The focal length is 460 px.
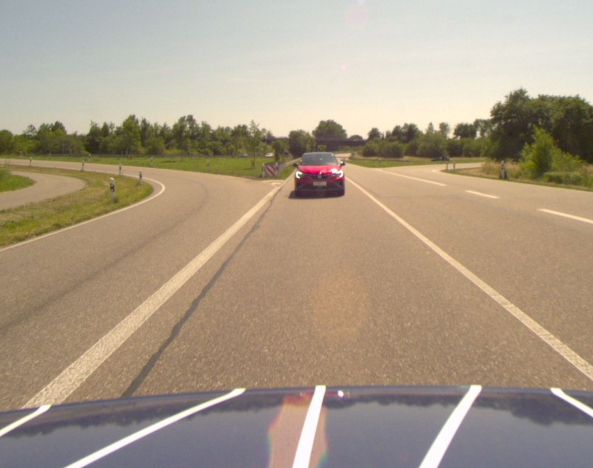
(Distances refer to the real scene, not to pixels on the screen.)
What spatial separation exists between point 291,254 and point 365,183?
51.8ft

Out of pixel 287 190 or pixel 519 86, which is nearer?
pixel 287 190

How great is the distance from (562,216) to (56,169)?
153ft

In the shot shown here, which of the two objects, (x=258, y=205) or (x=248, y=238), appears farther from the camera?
(x=258, y=205)

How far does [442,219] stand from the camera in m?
10.7

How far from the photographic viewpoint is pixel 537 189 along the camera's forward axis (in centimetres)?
1751

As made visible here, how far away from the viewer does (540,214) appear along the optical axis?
36.0 feet

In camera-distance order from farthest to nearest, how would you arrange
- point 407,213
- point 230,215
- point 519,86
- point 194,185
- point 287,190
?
point 519,86 > point 194,185 > point 287,190 > point 230,215 > point 407,213

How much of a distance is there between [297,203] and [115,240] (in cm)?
651

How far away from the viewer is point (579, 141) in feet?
135

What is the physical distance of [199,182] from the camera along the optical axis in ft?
95.2

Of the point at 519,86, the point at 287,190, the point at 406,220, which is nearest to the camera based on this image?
the point at 406,220

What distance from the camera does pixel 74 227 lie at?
12.0m

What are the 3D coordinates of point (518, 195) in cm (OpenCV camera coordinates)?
(755, -130, 1520)

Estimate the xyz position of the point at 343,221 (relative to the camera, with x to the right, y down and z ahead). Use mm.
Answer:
(1130, -322, 10843)

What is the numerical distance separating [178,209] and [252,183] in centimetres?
1151

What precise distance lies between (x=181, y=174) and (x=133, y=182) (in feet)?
24.0

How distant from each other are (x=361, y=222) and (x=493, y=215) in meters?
3.33

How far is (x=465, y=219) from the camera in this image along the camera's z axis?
10.5 meters

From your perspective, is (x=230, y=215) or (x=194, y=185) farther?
(x=194, y=185)

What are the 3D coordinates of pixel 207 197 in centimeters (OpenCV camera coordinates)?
(-359, -156, 1898)

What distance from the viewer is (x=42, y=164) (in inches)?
2024

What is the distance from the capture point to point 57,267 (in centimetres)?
768
